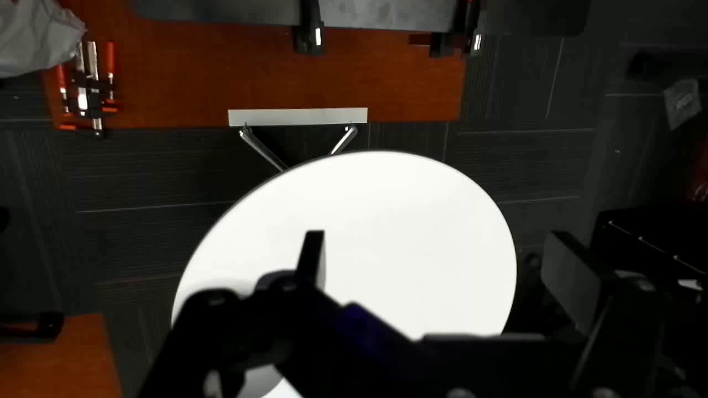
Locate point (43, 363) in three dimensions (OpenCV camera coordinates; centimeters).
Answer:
(-105.3, 54.8, 136.3)

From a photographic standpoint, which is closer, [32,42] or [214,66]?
[32,42]

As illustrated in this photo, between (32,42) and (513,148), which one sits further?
(513,148)

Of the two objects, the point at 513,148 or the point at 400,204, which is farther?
the point at 513,148

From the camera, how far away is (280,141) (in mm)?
1284

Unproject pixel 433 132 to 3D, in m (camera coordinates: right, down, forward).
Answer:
(0.269, -0.241, 1.440)

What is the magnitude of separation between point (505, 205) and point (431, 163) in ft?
3.775

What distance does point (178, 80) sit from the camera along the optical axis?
44.99 inches

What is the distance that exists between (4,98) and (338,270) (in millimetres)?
1035

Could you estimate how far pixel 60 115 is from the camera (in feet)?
3.569

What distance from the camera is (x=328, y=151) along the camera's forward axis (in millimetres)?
1340

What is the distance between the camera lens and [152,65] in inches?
43.77

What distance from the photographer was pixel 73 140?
1.127 m

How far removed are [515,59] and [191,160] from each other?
113.4 centimetres

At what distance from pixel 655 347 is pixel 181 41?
1.248 metres

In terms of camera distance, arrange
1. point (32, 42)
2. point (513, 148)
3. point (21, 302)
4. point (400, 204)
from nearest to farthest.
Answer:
point (400, 204), point (32, 42), point (21, 302), point (513, 148)

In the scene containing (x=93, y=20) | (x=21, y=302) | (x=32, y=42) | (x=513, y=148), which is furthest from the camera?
(x=513, y=148)

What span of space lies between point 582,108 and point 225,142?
52.20 inches

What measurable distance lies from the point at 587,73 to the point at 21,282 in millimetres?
2037

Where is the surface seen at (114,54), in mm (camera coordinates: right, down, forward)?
(-645, -387, 1077)

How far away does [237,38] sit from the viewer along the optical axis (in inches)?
44.87

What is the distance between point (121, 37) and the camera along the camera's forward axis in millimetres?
1070

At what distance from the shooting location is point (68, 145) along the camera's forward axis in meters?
1.128
